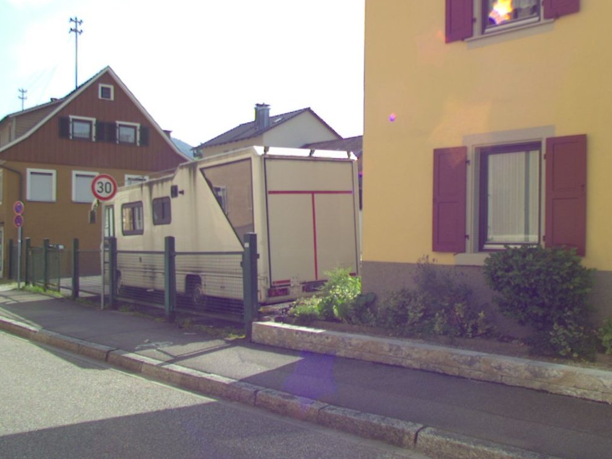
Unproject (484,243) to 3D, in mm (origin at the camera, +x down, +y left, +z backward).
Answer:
(183, -2330, -7935)

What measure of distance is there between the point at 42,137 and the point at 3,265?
18.8 ft

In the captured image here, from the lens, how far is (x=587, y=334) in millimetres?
6402

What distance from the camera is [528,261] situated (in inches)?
259

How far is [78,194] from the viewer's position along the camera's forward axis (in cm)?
2832

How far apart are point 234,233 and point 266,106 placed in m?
35.1

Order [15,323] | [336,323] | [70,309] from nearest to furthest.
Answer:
[336,323] < [15,323] < [70,309]

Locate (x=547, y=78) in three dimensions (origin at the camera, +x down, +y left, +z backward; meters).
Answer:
(-1.75, -2.89, -7.25)

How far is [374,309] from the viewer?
8.58 m

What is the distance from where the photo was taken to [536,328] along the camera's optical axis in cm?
726

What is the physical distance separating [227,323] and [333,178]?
3.38 m

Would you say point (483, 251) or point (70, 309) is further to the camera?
point (70, 309)

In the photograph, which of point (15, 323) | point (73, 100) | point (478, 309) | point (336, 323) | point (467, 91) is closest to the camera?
point (478, 309)

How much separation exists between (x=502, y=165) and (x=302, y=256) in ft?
14.7

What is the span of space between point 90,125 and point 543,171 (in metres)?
25.2

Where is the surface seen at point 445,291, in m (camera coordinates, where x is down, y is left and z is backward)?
(0.77, -1.78, -7.75)

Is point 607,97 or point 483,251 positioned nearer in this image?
point 607,97

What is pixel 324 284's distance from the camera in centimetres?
1178

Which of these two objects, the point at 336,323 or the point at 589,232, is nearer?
the point at 589,232

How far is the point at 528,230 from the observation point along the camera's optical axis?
7.69 metres

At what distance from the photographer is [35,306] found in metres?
15.0

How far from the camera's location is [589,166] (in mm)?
6866

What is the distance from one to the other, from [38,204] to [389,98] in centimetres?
2269
